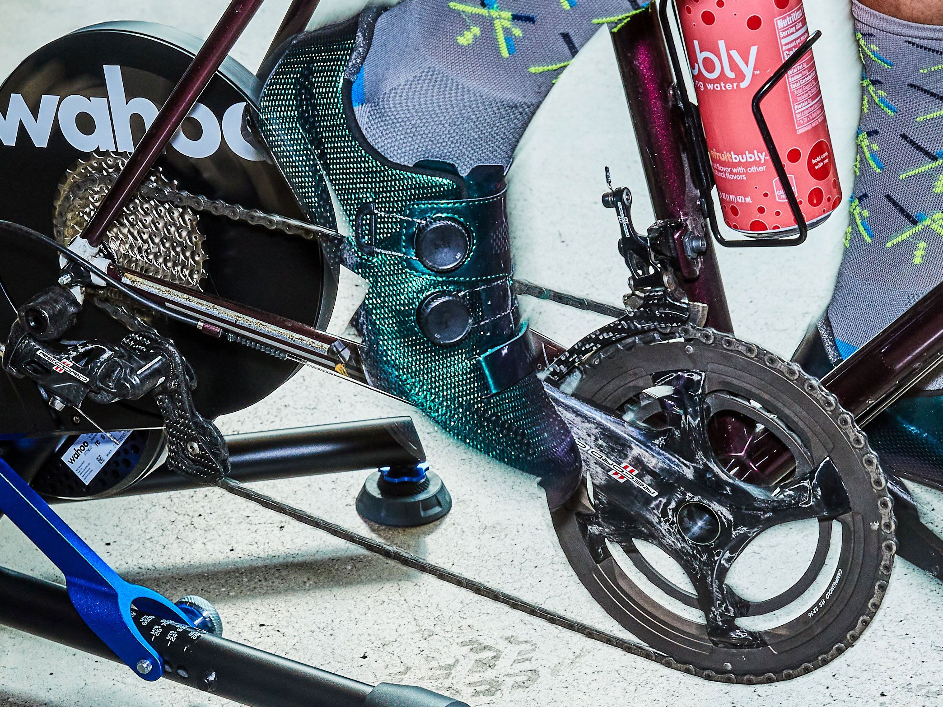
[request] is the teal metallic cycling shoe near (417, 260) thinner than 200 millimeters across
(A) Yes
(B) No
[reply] A
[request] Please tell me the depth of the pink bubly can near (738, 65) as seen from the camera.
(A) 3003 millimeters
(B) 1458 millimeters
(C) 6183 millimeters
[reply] B
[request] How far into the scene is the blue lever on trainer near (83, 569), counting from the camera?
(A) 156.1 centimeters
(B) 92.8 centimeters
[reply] A
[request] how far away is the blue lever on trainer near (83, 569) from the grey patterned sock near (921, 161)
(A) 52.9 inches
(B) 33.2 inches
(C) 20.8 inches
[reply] C
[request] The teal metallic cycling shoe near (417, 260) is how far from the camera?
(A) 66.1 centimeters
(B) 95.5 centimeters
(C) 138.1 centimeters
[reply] C
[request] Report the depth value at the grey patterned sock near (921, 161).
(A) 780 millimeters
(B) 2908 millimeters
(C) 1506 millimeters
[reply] C
